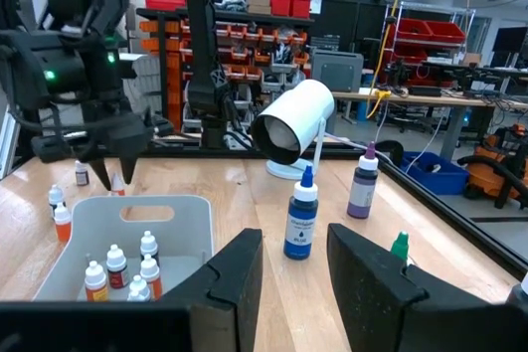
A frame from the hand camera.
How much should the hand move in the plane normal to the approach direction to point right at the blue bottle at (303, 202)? Right 3.2 cm / down 9.2 cm
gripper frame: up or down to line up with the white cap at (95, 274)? Down
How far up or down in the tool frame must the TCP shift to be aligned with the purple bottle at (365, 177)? Down 10.0 cm
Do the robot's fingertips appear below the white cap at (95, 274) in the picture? No
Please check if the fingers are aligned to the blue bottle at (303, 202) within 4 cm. No
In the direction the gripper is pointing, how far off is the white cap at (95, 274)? 14.3 cm
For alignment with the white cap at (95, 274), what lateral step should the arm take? Left 16.2 cm
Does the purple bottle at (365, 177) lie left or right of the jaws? Right
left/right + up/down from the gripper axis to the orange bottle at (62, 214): Left 24.7 cm / down 11.3 cm
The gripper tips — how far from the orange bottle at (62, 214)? 36.2 cm
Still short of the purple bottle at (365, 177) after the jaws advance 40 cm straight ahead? No
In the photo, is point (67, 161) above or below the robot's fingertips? Above
